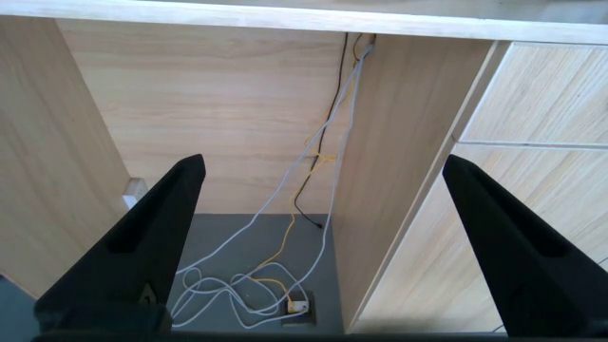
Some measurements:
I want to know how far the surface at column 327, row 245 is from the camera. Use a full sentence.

In camera coordinates, the surface at column 327, row 245 has a depth of 120.1cm.

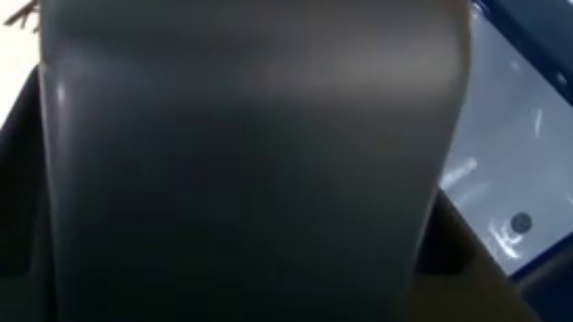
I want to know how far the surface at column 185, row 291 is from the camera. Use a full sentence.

In camera coordinates, the surface at column 185, row 291 has a depth of 6.7cm.

